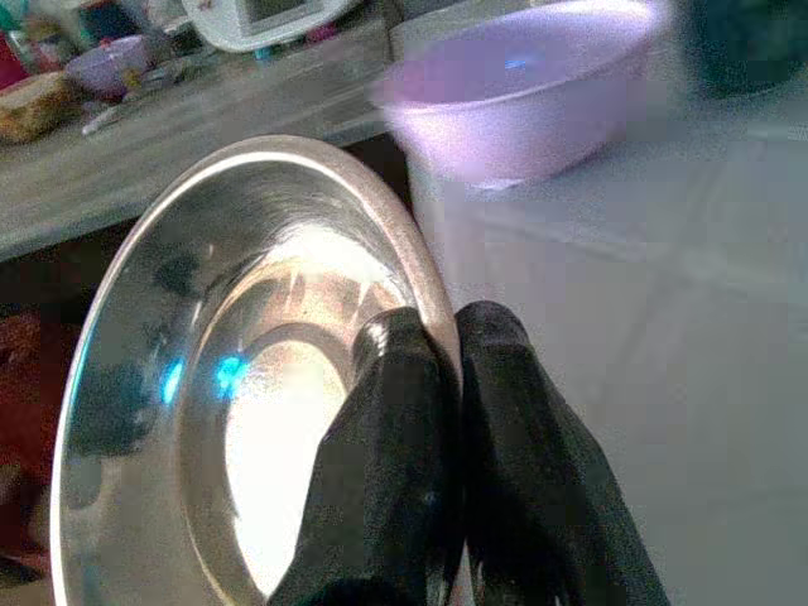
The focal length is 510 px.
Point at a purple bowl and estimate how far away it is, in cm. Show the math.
Location: (99, 70)
Opposite edges: (80, 83), (148, 56)
Size in pixels = sqrt((148 - 80)^2 + (83 - 56)^2) = 73 px
Physical size: about 12.2 cm
Depth = focal length * physical size / size in pixels = 510 * 12.2 / 73 = 85.2 cm
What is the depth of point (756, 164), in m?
0.198
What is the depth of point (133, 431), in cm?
16.8
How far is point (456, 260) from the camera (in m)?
0.227
